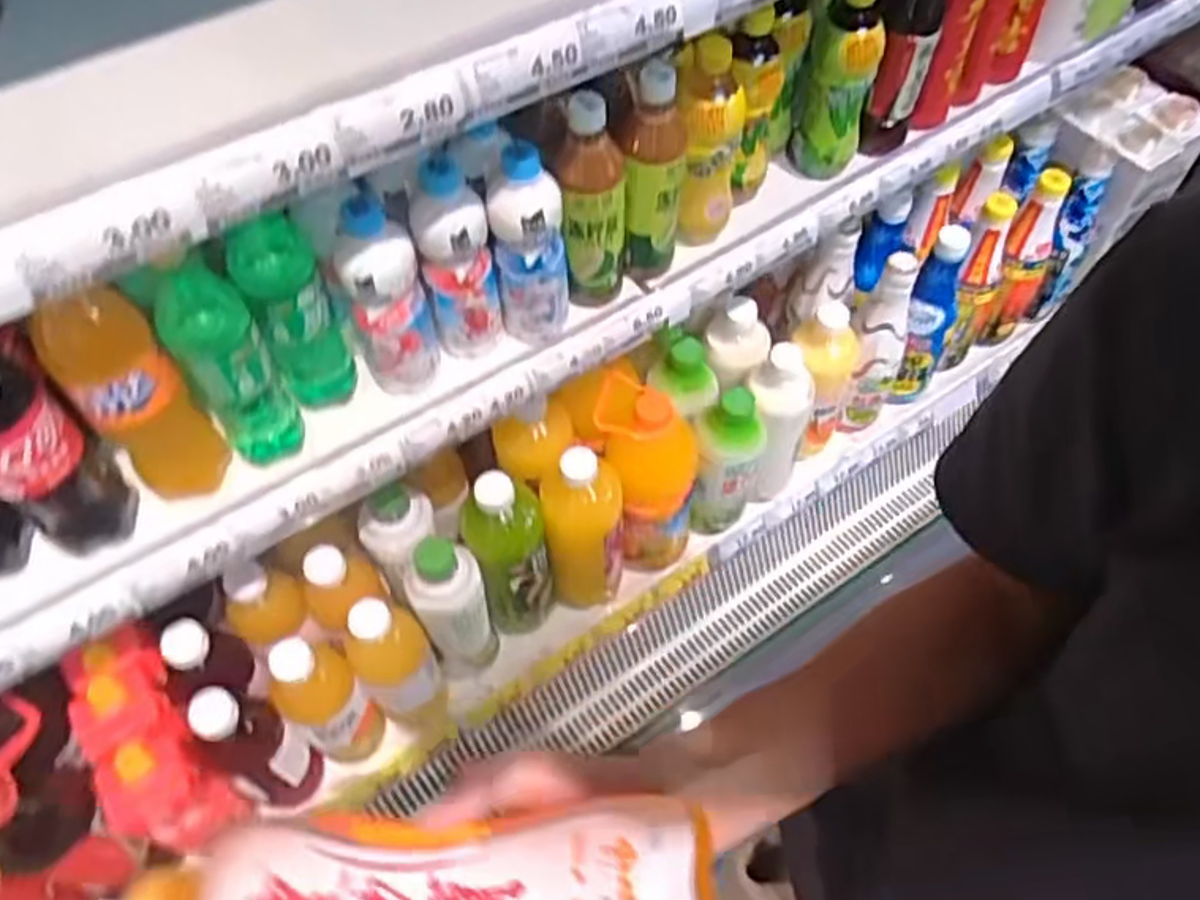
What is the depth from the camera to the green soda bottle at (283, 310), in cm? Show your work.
Edge pixels: (250, 219), (341, 402)
Actual span across the line of sight ≈ 16.7 cm
Span in pixels = √((341 − 250)² + (402 − 219)²) = 204 px
Focal length ≈ 900 px
Depth = focal length × actual span ÷ span in pixels = 900 × 16.7 ÷ 204 = 73.7 cm
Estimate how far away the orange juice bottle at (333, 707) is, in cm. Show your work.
Edge pixels: (280, 639), (363, 760)
Actual span across the line of sight ≈ 15.4 cm
Span in pixels = √((363 − 280)² + (760 − 639)²) = 147 px
Depth = focal length × actual span ÷ span in pixels = 900 × 15.4 ÷ 147 = 94.3 cm
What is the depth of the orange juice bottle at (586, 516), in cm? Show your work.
Edge pixels: (572, 445), (600, 605)
Actual span across the line of sight ≈ 18.5 cm
Span in pixels = √((600 − 572)² + (605 − 445)²) = 162 px
Depth = focal length × actual span ÷ span in pixels = 900 × 18.5 ÷ 162 = 102.8 cm
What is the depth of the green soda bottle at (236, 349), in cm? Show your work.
Edge pixels: (169, 269), (292, 454)
Actual span across the line of sight ≈ 17.5 cm
Span in pixels = √((292 − 169)² + (454 − 269)²) = 222 px
Depth = focal length × actual span ÷ span in pixels = 900 × 17.5 ÷ 222 = 70.9 cm
